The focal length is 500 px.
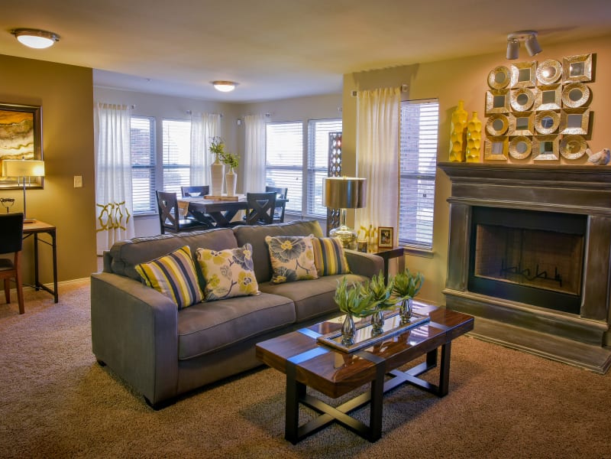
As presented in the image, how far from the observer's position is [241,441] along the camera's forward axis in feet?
8.32

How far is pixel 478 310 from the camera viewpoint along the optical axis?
178 inches

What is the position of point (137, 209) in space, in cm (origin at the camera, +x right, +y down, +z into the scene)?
(-263, -32, 784)

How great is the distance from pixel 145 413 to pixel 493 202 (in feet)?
10.6

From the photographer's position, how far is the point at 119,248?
3.33 metres

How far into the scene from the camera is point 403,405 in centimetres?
293

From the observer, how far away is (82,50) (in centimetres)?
466

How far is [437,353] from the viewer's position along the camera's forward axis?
3594 mm

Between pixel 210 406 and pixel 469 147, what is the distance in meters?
3.11

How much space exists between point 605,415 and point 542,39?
2.76 m

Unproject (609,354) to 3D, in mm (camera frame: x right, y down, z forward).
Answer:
(2283, 939, 3692)

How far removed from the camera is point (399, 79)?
16.6ft

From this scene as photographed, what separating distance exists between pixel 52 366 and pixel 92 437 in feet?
3.56

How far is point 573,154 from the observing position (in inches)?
154

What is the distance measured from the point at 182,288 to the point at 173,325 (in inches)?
17.0

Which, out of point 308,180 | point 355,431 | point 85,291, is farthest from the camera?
point 308,180

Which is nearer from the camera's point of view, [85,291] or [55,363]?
[55,363]

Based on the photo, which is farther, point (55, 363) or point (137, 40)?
point (137, 40)

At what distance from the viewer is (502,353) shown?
3.78 metres

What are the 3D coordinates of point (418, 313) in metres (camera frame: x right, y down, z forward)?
(0.75, 0.55, 3.26)

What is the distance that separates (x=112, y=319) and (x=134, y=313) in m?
0.35

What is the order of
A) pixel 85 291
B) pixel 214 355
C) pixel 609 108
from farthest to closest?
1. pixel 85 291
2. pixel 609 108
3. pixel 214 355

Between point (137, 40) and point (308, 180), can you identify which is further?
point (308, 180)
